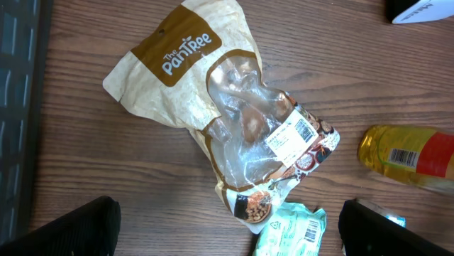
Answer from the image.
Reading the picture as a north-up map, is the mint-green pack further north than the yellow bottle near (407, 152)? Answer in JSON.
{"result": "no"}
Reading the camera's view from left to right, is the gripper reached before the mint-green pack? Answer in JSON.
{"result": "yes"}
If every pixel's y were replaced by height minus y, which side would the yellow bottle near (407, 152) land on, left or right? Answer in JSON.
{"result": "right"}
Does a push to the right in the image carry the yellow bottle near (407, 152) away from or toward the mint-green pack? Answer in JSON.
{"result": "away from"}
